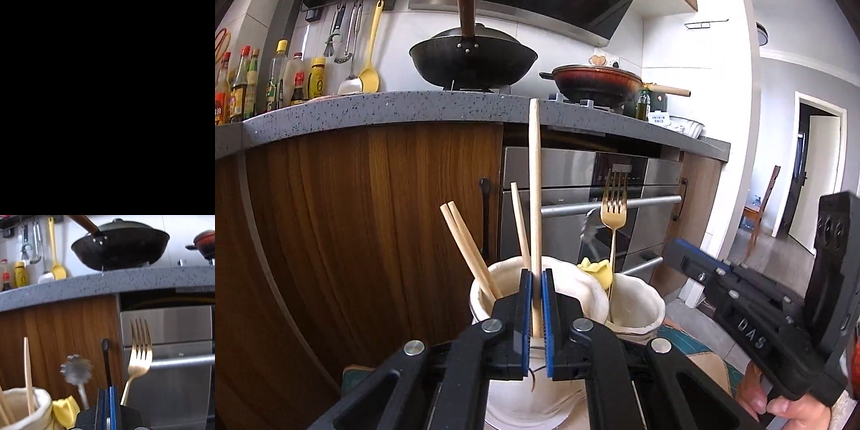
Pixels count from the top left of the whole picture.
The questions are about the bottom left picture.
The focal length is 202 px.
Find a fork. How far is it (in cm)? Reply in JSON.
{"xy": [140, 354], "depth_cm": 20.3}
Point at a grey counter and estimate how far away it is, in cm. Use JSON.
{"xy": [174, 278], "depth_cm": 36.3}
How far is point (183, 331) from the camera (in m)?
0.412
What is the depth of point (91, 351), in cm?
44.4
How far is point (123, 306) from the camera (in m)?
0.428
